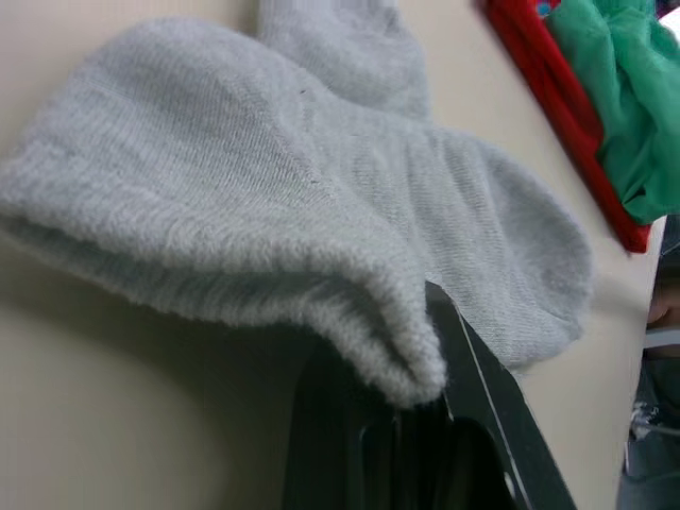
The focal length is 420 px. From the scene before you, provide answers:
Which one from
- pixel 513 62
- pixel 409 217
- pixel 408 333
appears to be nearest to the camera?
pixel 408 333

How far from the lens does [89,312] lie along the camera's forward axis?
0.214ft

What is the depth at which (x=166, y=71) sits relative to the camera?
7.3 centimetres

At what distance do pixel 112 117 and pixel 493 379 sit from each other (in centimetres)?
7.2

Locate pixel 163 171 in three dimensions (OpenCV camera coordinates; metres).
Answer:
(-0.029, -0.014, 0.070)

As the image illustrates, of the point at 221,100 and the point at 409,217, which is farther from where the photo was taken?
the point at 409,217

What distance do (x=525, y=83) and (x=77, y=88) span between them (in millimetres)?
305

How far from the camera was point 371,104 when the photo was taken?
0.139 m

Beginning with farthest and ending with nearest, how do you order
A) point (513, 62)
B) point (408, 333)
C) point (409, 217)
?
point (513, 62) → point (409, 217) → point (408, 333)

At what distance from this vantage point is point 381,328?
60 millimetres

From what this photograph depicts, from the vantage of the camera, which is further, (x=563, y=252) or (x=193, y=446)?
(x=563, y=252)

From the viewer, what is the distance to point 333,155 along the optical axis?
4.13 inches

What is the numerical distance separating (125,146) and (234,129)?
20 mm

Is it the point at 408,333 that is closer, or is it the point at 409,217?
the point at 408,333

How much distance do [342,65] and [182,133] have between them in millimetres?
73

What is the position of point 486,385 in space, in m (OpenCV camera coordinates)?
(0.022, 0.019, 0.060)

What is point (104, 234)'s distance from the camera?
0.059 metres

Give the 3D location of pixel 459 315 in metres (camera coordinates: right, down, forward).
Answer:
(0.021, 0.011, 0.072)

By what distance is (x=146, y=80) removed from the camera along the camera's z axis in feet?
0.236

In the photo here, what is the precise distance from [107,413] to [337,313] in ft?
0.134

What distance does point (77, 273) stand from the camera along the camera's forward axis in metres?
0.062

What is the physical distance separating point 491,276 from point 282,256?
0.085 metres

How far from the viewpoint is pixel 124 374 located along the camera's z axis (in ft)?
0.222
